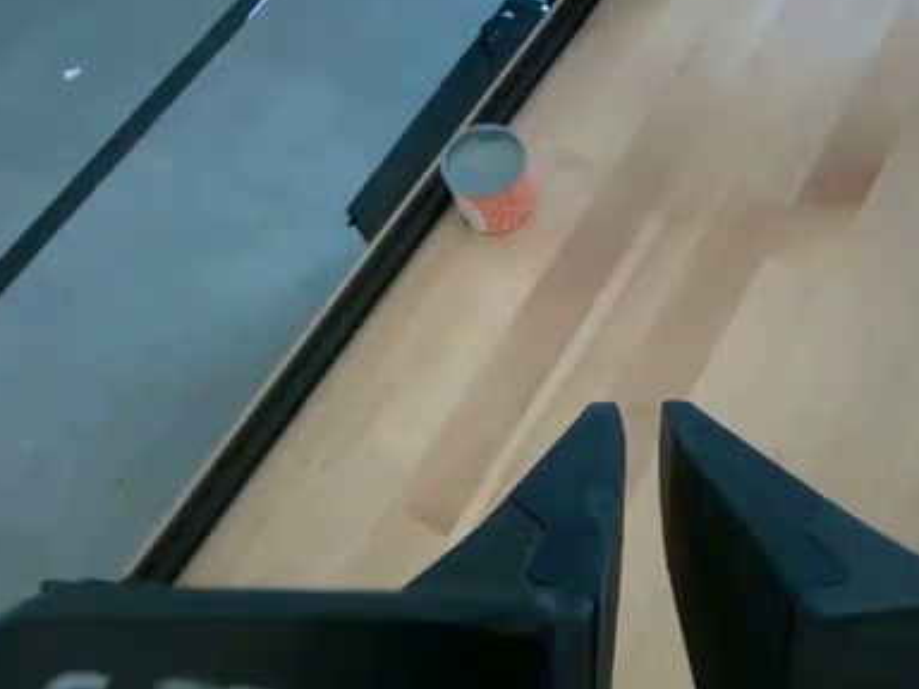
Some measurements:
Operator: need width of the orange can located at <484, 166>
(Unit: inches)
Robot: ~2.3 in
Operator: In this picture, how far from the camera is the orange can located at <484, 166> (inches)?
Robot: ~22.9 in
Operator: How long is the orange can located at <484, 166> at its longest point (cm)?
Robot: ~8.4 cm
